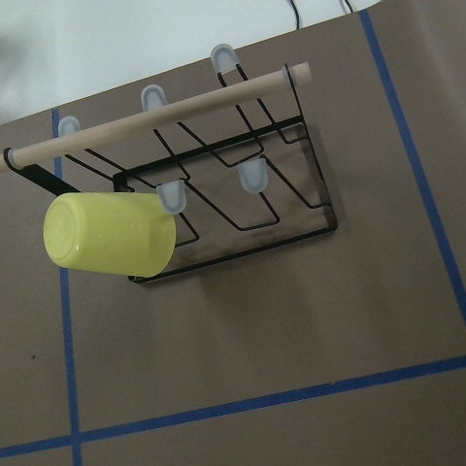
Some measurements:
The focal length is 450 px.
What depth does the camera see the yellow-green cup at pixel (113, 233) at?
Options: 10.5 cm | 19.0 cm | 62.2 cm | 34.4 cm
34.4 cm
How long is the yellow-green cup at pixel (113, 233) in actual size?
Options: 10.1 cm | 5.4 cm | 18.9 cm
10.1 cm
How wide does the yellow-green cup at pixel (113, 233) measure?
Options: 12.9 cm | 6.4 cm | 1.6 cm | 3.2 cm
6.4 cm
